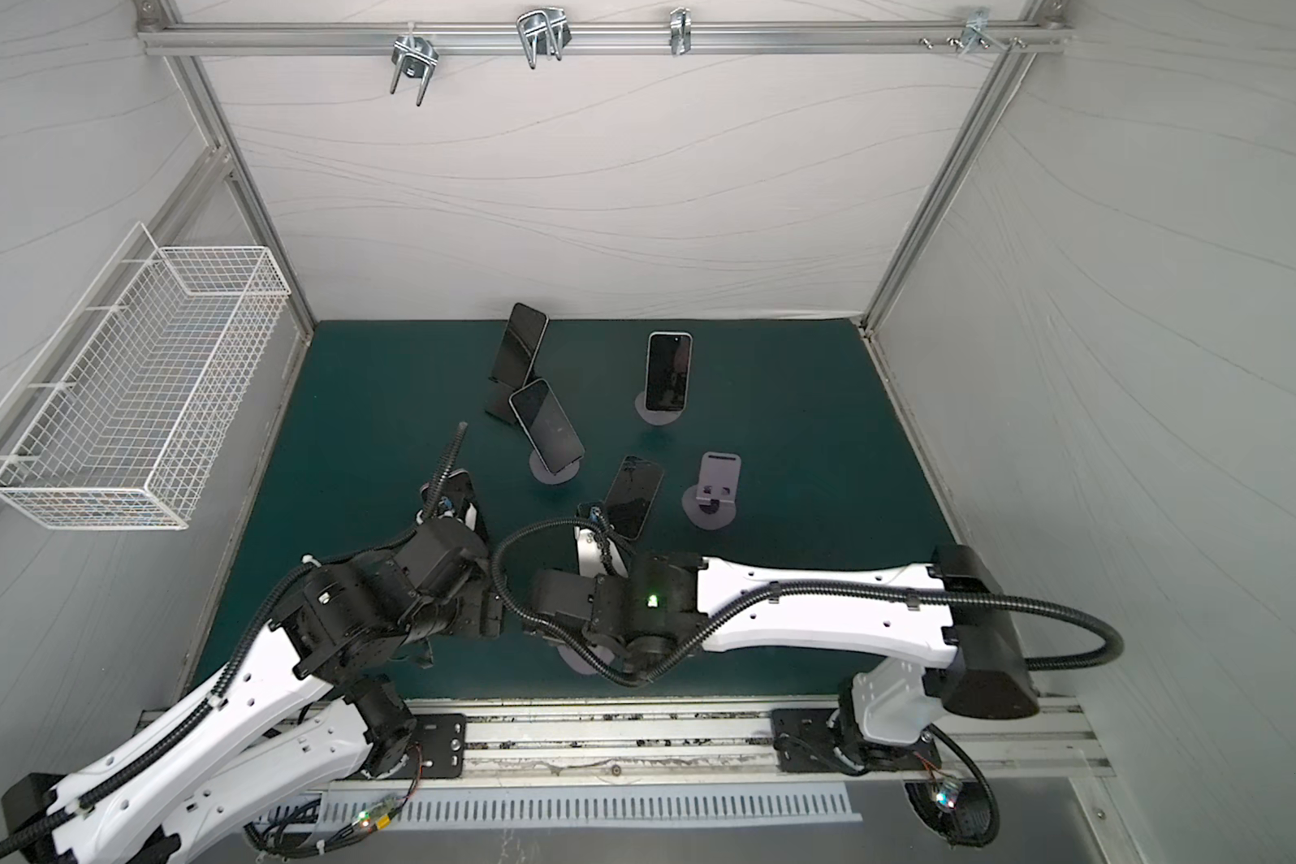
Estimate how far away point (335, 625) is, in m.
0.471
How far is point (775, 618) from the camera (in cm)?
45.8
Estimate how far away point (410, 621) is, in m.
0.520
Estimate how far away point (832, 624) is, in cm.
43.9
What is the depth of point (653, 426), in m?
1.105
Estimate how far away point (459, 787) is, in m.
0.726
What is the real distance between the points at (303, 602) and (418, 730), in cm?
38.8
